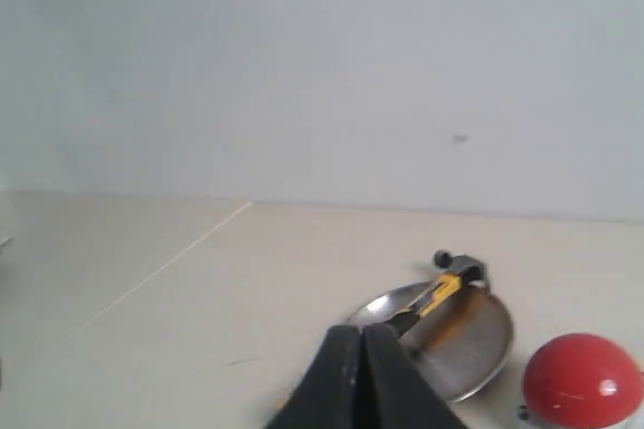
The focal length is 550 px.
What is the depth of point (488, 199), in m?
0.773
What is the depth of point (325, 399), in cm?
8.5
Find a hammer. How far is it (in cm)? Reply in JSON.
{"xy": [464, 269], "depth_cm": 62.7}
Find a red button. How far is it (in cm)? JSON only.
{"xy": [584, 383], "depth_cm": 41.4}
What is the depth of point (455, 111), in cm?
72.0
